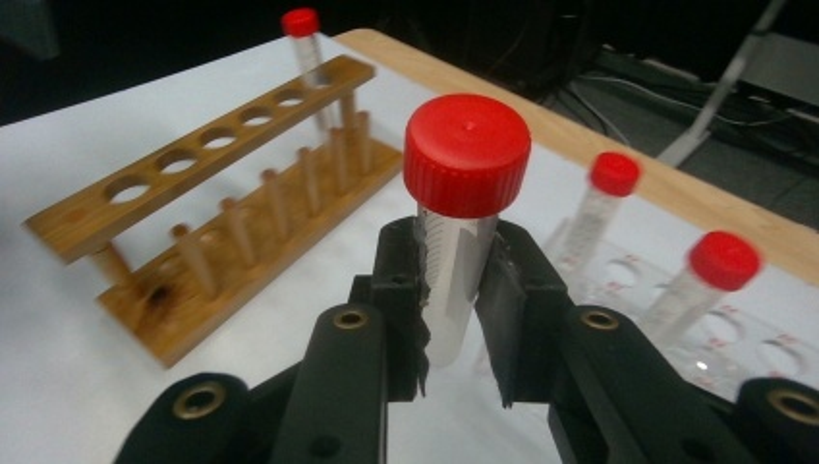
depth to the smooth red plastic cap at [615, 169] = 18.3 cm
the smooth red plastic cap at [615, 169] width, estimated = 1.9 cm
